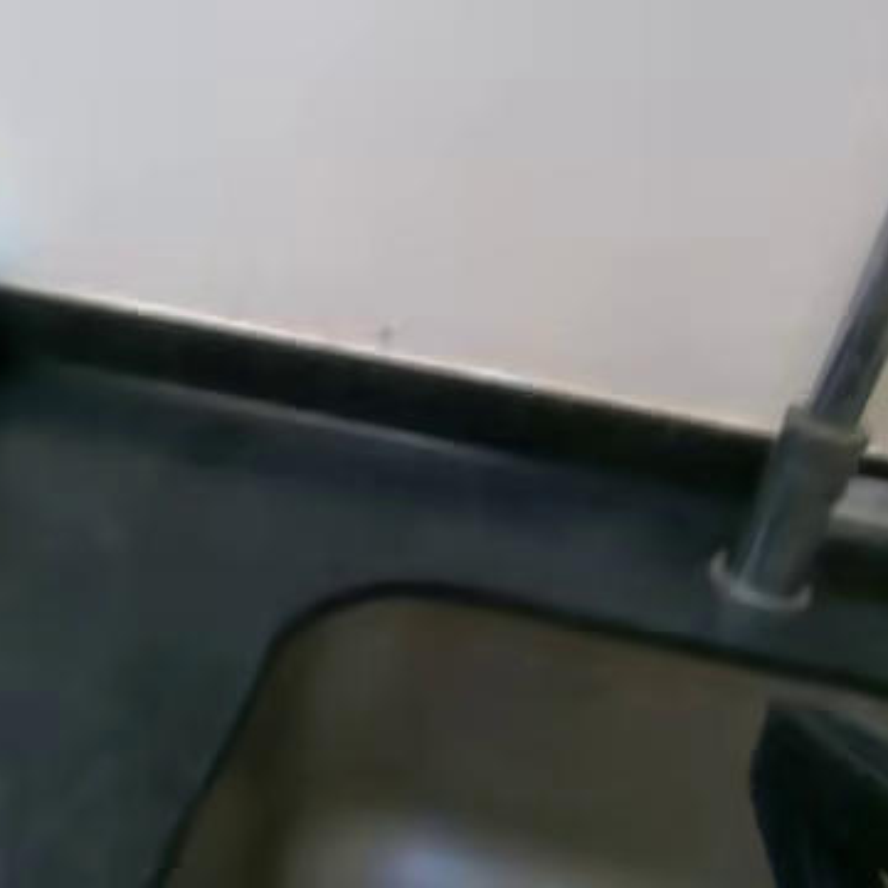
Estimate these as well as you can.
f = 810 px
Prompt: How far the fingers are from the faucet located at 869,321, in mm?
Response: 326 mm

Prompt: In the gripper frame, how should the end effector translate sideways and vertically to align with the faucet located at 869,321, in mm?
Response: right by 203 mm; down by 37 mm

